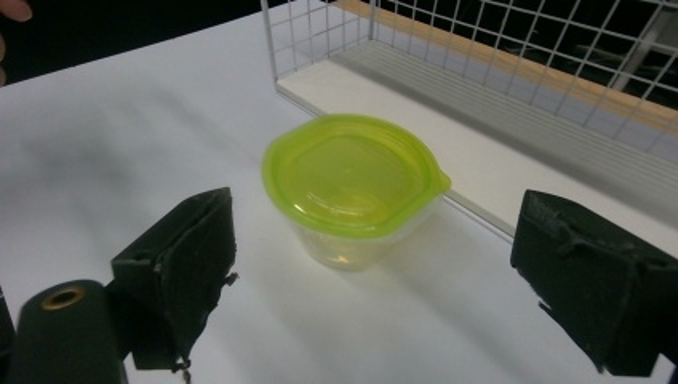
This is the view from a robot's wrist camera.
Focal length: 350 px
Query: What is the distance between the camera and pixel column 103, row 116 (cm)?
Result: 35.2 cm.
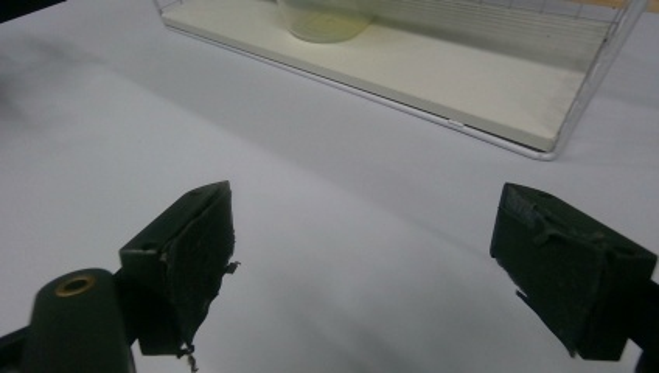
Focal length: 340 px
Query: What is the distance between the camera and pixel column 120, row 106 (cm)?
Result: 27.8 cm.
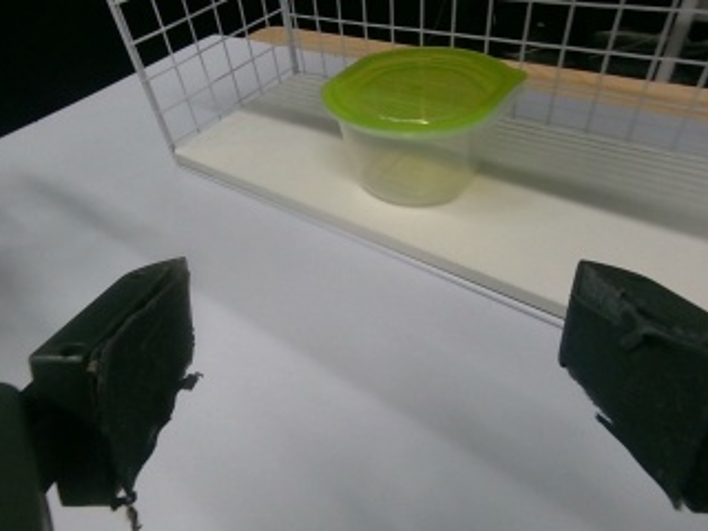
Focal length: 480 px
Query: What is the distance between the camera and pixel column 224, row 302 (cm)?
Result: 27.3 cm.
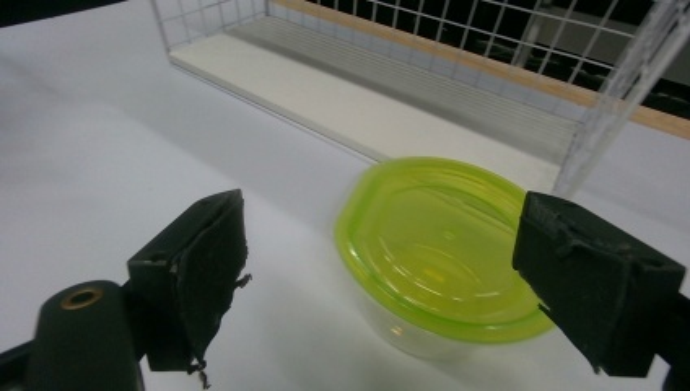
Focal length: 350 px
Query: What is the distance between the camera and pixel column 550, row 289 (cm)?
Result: 8.1 cm.
